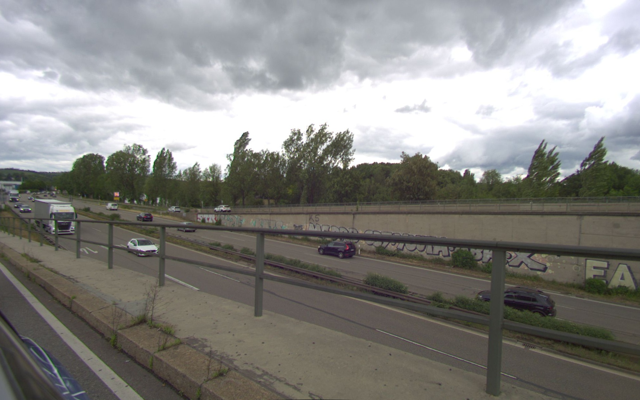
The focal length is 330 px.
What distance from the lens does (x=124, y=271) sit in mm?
26552

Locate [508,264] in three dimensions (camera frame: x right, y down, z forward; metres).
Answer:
(17.25, 5.70, 29.71)

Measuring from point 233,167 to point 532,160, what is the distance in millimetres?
54328

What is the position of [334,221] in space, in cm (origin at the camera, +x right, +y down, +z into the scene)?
(254, 279, 4287)

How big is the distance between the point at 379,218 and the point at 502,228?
12.7m

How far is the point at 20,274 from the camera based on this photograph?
7.69 metres

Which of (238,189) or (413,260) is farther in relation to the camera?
(238,189)

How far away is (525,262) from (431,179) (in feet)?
58.5

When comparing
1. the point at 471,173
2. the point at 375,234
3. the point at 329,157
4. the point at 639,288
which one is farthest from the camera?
the point at 329,157

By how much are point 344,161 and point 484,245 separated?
39072 mm

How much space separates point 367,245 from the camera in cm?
3957

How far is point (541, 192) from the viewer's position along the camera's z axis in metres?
37.8

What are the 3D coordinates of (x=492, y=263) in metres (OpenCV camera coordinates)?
(16.23, 5.74, 30.48)

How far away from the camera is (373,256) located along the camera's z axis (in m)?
37.1

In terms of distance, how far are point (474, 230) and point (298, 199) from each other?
46276 mm

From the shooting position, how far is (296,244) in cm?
4459

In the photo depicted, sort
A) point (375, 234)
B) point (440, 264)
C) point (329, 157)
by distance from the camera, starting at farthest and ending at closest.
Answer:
1. point (329, 157)
2. point (375, 234)
3. point (440, 264)

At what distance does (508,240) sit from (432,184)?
605 inches

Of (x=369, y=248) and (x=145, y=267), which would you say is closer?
(x=145, y=267)

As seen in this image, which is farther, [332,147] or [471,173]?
[332,147]

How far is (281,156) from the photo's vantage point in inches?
2652

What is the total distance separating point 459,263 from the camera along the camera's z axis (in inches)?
1246

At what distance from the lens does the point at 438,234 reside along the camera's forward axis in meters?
33.9
